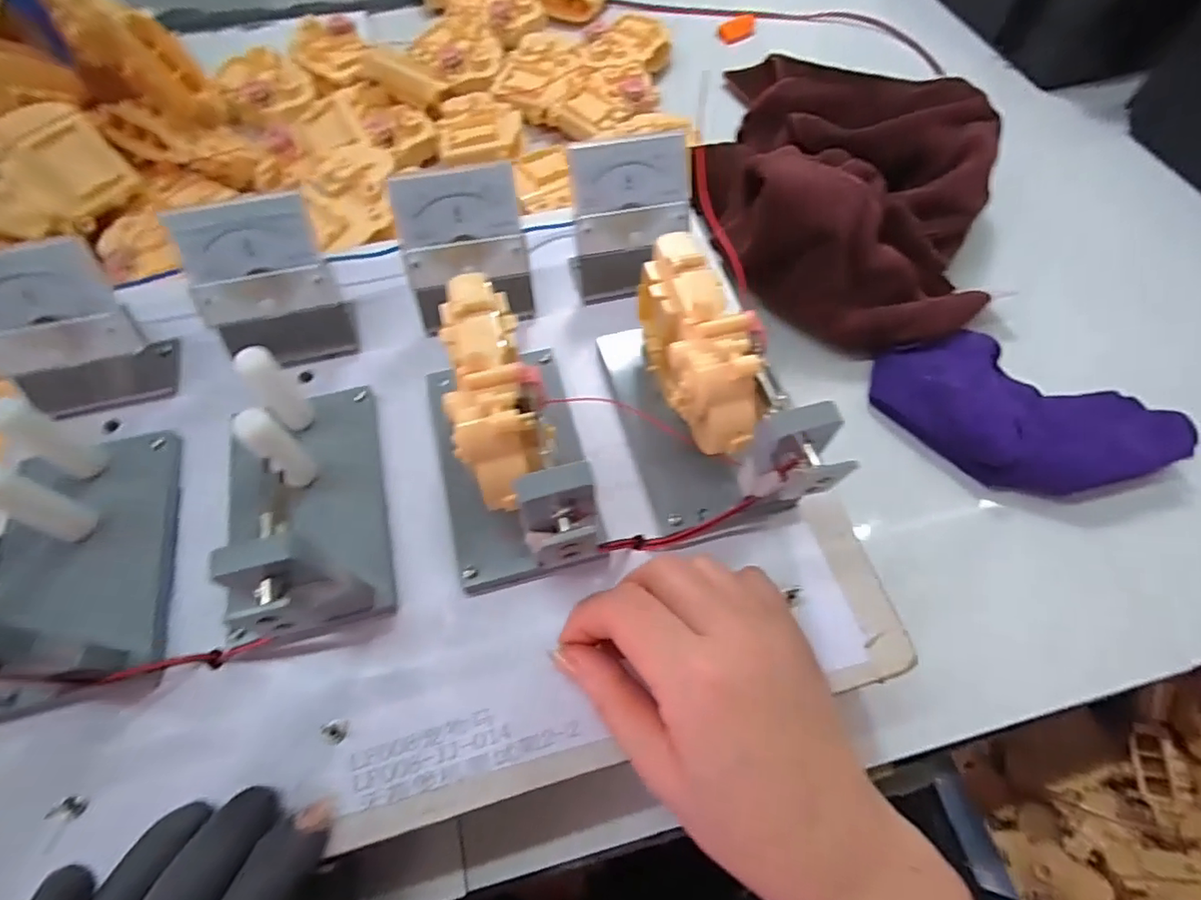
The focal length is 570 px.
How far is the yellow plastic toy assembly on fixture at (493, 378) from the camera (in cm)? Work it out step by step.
Endpoints: (477, 273), (505, 510)
Physical span ≈ 9.8 cm
Span in pixels = √((505 - 477)² + (510 - 273)²) = 239 px
Distance = focal length × physical span / span in pixels = 570 × 9.8 / 239 = 23.4 cm
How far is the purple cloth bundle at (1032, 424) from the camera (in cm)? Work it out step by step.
Endpoints: (875, 358), (1156, 472)
Physical span ≈ 19.8 cm
Span in pixels = √((1156 - 875)² + (472 - 358)²) = 303 px
Distance = focal length × physical span / span in pixels = 570 × 19.8 / 303 = 37.2 cm
